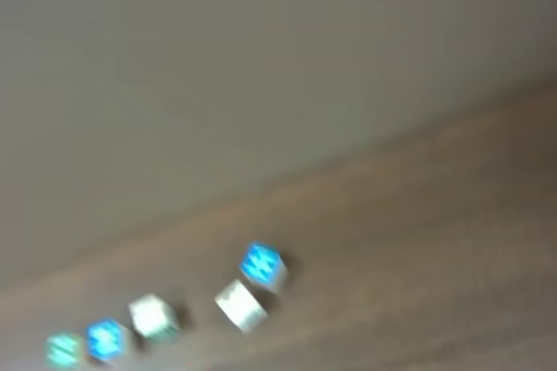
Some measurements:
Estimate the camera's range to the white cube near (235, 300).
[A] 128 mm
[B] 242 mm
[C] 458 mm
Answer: [C] 458 mm
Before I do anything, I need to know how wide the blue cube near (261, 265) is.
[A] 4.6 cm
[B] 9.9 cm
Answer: [A] 4.6 cm
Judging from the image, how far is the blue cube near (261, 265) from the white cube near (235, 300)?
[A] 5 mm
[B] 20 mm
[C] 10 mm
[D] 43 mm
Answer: [D] 43 mm
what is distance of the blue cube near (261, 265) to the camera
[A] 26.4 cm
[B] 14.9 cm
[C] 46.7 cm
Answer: [C] 46.7 cm
